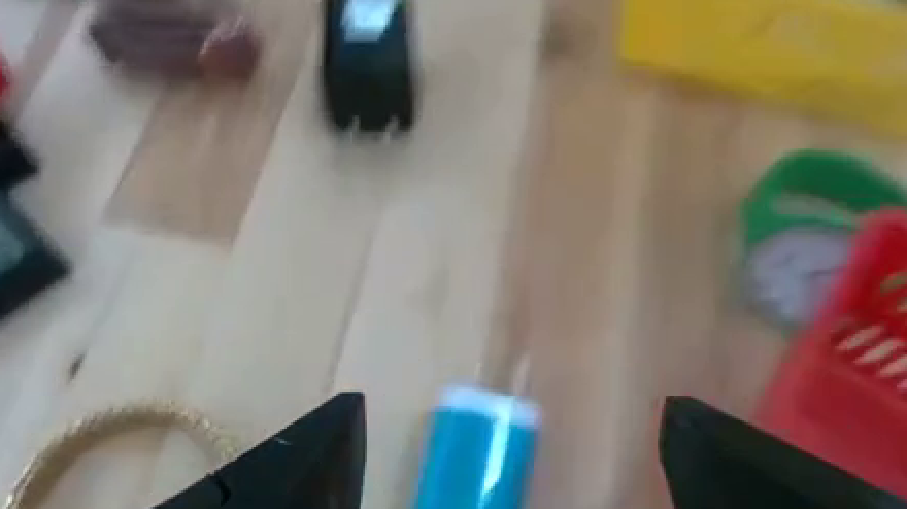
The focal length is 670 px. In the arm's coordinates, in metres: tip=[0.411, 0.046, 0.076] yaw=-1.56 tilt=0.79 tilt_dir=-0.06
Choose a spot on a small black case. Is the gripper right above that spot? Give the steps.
Small black case: at (365, 40)
Going straight down, the gripper lands at: (476, 486)
Offset right in the image ≈ -0.034 m
Offset up in the image ≈ 0.141 m
Image right, in the arm's axes = (cos(yaw), sin(yaw)) = (cos(-1.56), sin(-1.56)) = (0.011, -1.000)
Image up, in the arm's axes = (-sin(yaw), cos(yaw)) = (1.000, 0.011)
Move = offset right × image right + offset up × image up = -0.034 × (0.011, -1.000) + 0.141 × (1.000, 0.011) = (0.141, 0.036) m
Target = tip + move = (0.411, 0.046) + (0.141, 0.036) = (0.552, 0.082) m
Distance to move = √(0.141² + 0.036²) = 0.146 m
Lined up (within 0.02 m)? 0.146 ≥ 0.02, so no
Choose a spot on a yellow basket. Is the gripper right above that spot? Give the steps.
Yellow basket: at (811, 46)
Going straight down, the gripper lands at: (476, 486)
Offset right in the image ≈ 0.116 m
Offset up in the image ≈ 0.147 m
Image right, in the arm's axes = (cos(yaw), sin(yaw)) = (cos(-1.56), sin(-1.56)) = (0.011, -1.000)
Image up, in the arm's axes = (-sin(yaw), cos(yaw)) = (1.000, 0.011)
Move = offset right × image right + offset up × image up = 0.116 × (0.011, -1.000) + 0.147 × (1.000, 0.011) = (0.148, -0.114) m
Target = tip + move = (0.411, 0.046) + (0.148, -0.114) = (0.559, -0.068) m
Distance to move = √(0.148² + (-0.114)²) = 0.187 m
Lined up (within 0.02 m)? 0.187 ≥ 0.02, so no
